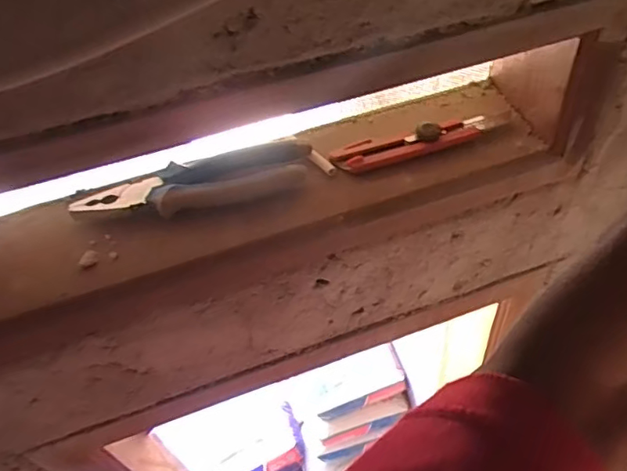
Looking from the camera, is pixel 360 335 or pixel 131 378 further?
pixel 360 335

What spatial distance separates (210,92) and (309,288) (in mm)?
228

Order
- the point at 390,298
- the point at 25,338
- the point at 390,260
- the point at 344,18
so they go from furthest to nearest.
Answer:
the point at 390,298
the point at 390,260
the point at 25,338
the point at 344,18

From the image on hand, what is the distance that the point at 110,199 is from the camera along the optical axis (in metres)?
0.50

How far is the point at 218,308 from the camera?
1.641ft

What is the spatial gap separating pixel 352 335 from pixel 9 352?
0.32 m

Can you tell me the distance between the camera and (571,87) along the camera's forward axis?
0.44 meters

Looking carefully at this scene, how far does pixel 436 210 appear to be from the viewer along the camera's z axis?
49.2 centimetres

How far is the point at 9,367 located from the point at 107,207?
0.15 metres

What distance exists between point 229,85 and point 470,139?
24.9 centimetres

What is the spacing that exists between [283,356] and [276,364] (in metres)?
0.02

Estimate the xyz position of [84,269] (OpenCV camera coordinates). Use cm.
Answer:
(-18.5, 2.7, 47.4)

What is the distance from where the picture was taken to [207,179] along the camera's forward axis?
0.48 meters

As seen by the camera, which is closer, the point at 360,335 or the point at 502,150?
the point at 502,150

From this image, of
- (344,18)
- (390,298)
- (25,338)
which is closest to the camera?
(344,18)

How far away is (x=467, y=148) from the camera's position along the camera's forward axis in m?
0.50

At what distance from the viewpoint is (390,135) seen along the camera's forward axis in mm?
510

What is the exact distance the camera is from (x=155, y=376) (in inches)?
21.84

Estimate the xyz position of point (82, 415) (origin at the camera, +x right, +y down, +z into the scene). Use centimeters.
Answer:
(-22.2, 17.4, 56.3)

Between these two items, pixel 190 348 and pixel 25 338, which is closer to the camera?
pixel 25 338

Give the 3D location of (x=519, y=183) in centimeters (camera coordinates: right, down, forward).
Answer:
(19.0, -4.8, 50.5)

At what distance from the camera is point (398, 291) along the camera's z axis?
1.901 ft

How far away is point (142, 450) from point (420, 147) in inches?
23.51
